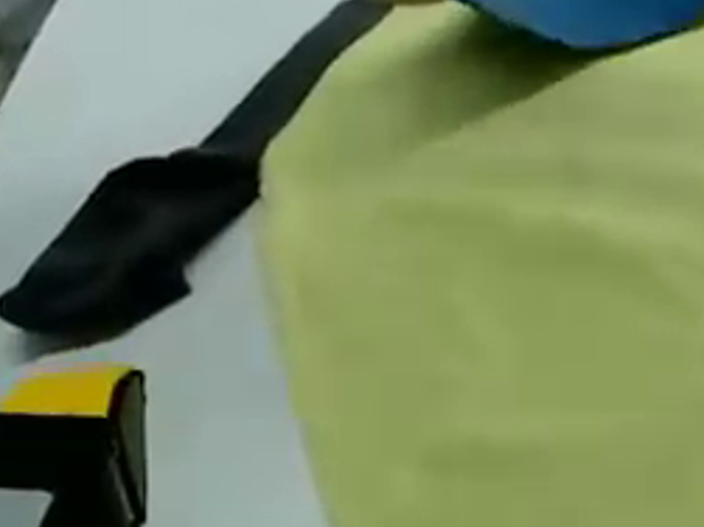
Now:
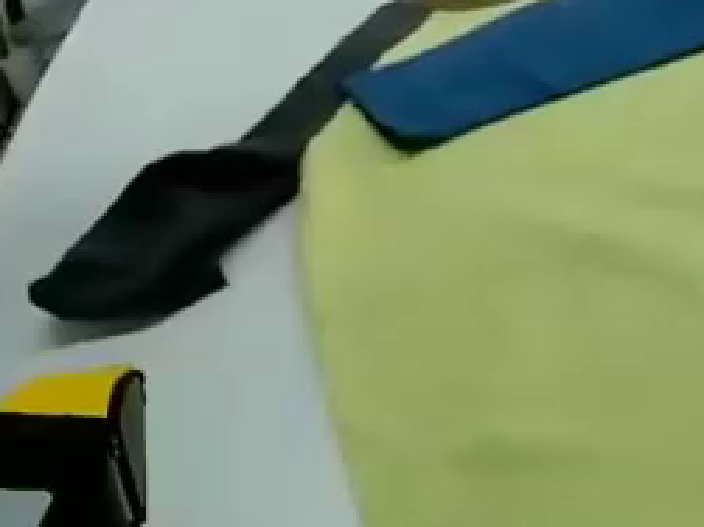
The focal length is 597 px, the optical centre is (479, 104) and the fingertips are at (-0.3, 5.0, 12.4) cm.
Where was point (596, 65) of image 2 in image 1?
[561, 54]
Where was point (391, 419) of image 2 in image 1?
[362, 424]
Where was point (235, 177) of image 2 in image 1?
[196, 182]
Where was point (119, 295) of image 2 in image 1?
[85, 306]
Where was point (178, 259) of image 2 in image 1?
[142, 267]
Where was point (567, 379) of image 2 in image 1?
[540, 378]
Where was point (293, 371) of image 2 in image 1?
[260, 377]
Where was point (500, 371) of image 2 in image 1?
[473, 373]
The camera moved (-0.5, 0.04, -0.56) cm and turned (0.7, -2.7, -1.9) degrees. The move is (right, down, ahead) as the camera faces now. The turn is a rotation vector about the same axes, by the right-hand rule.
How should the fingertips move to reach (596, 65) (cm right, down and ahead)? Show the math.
In image 1: (561, 54)
Lens distortion: small
Corrected for the turn = (561, 54) rotated by (-0.7, 2.7, 1.9) degrees = (591, 64)
Disparity in x = 591 - 596 = -5 px, too small to triangulate
Estimated depth: about 35.1 cm
Right of the camera = (x - centre x) * depth / focal length = (596 - 479) * 35.1 / 597 = 6.9 cm
Down from the camera = (y - centre y) * depth / focal length = (65 - 104) * 35.1 / 597 = -2.3 cm
From the fingertips = (right, down, depth) - fingertips = (6.9, -2.3, 35.1) - (-0.3, 5.0, 12.4) = (7.2, -7.3, 22.7) cm
Between the fingers? no
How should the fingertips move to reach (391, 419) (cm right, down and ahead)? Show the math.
In image 1: (362, 424)
Lens distortion: too large to triangulate
Estimated depth: about 19.4 cm
Right of the camera: about -3.2 cm
Down from the camera: about 11.5 cm
From the fingertips = (right, down, depth) - fingertips = (-3.2, 11.5, 19.4) - (-0.3, 5.0, 12.4) = (-2.9, 6.5, 7.0) cm
Between the fingers? no
